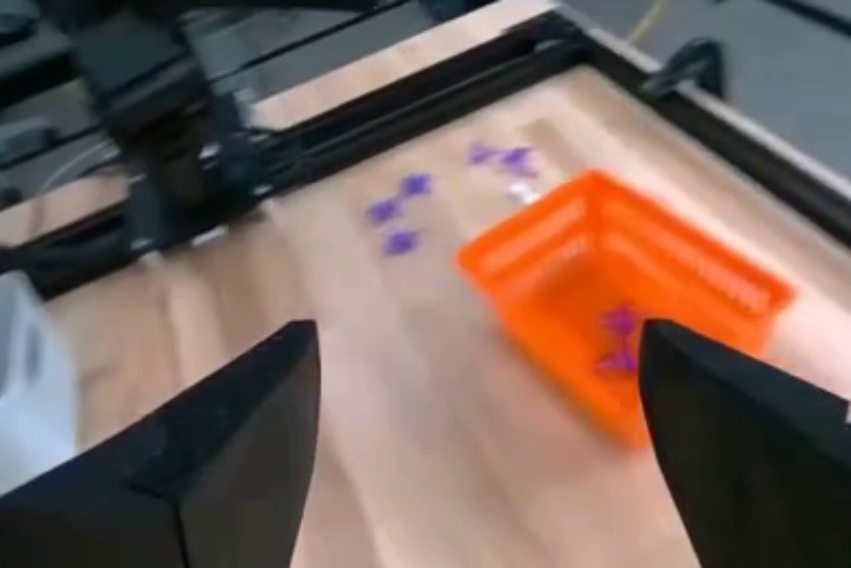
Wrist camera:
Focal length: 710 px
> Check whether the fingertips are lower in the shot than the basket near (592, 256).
Yes.
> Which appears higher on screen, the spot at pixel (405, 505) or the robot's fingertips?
The robot's fingertips are higher in the shot.
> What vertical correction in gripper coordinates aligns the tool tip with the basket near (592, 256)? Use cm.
Shift 12.6 centimeters down.
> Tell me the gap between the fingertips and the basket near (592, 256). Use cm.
The gap is 37.0 centimeters.
